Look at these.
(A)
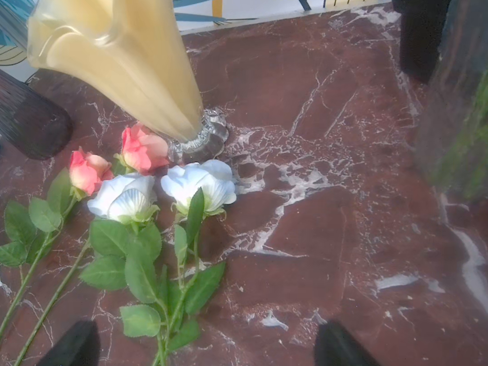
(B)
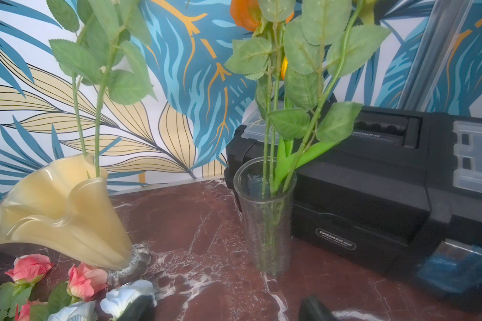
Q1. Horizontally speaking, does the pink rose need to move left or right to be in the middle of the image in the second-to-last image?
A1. right

